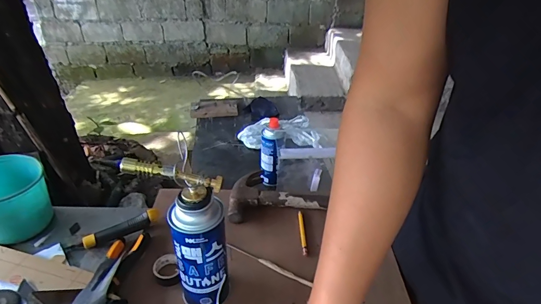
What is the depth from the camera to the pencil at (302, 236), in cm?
60.2
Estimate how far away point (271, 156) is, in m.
0.943
